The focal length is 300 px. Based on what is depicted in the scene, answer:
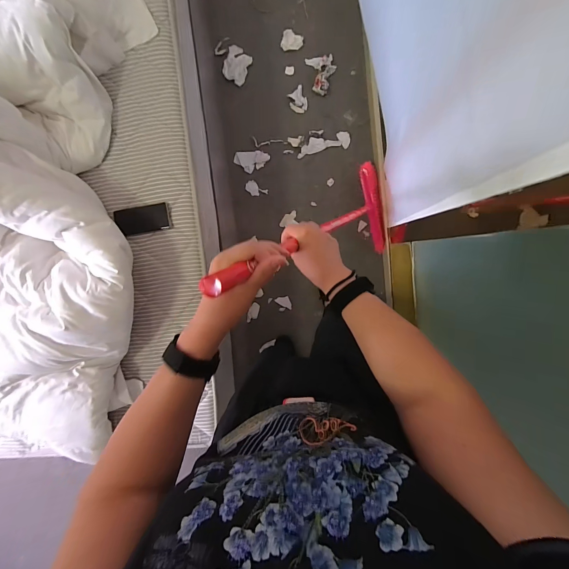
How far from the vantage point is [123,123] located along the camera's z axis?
855 millimetres

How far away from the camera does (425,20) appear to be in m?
0.600

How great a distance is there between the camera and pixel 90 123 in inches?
32.50

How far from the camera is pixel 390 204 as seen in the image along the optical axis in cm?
108.6

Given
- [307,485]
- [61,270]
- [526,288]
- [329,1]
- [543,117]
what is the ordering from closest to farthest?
[307,485], [543,117], [526,288], [61,270], [329,1]

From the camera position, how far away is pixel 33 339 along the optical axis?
0.773 m

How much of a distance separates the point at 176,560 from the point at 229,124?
132.0 centimetres

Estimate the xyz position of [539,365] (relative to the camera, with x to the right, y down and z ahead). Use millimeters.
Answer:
(528, 166, 641)

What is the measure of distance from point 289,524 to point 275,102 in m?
1.332

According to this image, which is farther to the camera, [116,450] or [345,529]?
[116,450]

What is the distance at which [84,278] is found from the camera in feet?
2.425

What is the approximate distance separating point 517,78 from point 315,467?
0.509 metres

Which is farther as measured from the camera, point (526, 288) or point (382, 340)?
point (526, 288)

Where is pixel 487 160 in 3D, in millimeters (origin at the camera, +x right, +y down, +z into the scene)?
(312, -193, 470)

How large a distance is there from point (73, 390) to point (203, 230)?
56.0 cm

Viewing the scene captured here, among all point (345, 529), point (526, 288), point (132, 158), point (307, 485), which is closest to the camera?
point (345, 529)

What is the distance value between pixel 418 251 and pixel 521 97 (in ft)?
2.425

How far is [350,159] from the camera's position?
1.195 meters

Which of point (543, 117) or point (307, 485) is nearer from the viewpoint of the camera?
point (307, 485)

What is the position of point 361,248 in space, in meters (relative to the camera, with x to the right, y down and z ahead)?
(0.306, -0.147, 1.218)

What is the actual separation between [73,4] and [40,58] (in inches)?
7.13

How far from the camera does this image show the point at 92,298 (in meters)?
0.720

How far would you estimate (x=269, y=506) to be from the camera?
203mm
